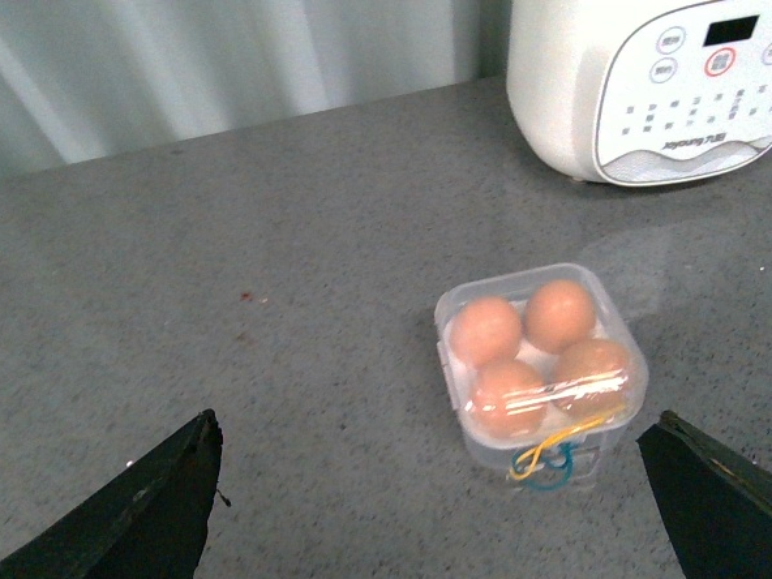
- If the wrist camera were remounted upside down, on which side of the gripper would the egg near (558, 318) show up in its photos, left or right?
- Left.
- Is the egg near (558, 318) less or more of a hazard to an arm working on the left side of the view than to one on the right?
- Less.
